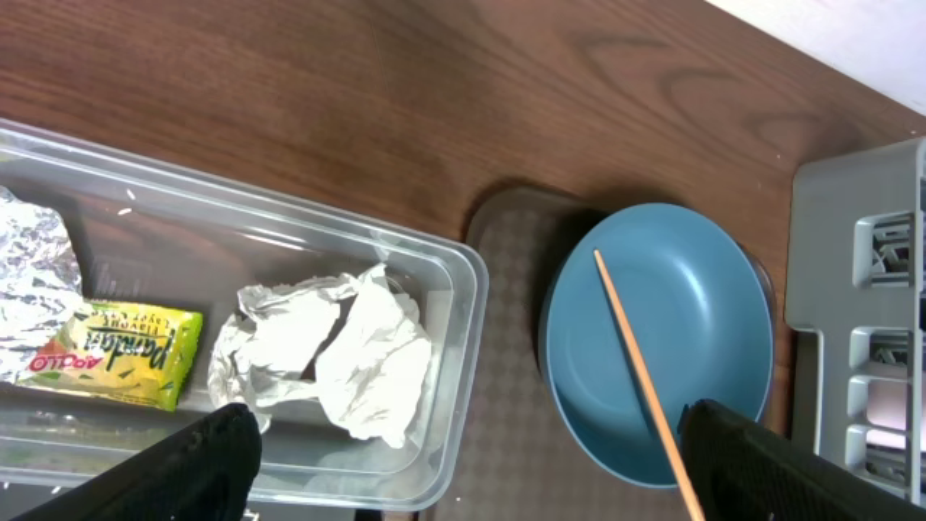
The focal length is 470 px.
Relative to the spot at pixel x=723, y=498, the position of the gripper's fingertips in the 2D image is higher.
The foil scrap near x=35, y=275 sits 0.28 meters from the gripper's fingertips.
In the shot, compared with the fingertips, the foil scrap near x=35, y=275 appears higher.
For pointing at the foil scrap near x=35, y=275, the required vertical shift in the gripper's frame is down.
